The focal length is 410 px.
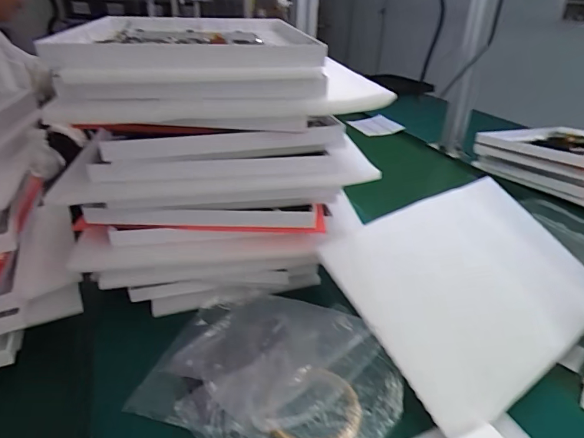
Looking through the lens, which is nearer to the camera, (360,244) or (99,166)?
(99,166)

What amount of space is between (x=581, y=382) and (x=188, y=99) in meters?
0.508

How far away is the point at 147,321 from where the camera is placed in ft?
1.669

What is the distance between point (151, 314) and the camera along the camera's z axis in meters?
0.514

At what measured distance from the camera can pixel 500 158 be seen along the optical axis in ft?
2.890

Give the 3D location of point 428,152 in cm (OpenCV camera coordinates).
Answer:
(36.3, -17.6, 108.6)

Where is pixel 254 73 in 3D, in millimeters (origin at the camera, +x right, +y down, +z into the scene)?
(-34, -131, 370)

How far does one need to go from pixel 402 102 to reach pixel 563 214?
1014 mm

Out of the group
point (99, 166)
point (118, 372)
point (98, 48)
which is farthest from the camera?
point (118, 372)

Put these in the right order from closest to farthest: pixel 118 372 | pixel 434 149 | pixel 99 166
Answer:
pixel 99 166
pixel 118 372
pixel 434 149

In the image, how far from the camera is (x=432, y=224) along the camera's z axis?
48.7 centimetres

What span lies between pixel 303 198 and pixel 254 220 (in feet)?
0.191

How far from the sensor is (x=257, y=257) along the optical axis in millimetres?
458

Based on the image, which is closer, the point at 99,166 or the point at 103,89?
the point at 103,89

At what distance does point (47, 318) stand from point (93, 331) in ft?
0.167

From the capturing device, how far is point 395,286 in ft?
1.678

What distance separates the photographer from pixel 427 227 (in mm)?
486

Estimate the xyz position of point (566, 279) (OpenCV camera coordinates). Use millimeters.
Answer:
(331, 73, 491)

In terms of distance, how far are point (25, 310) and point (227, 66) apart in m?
0.347

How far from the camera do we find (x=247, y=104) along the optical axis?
394mm

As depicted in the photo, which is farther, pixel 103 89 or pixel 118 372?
pixel 118 372

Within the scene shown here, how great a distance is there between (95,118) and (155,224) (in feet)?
0.402

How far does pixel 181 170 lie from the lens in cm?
41.7
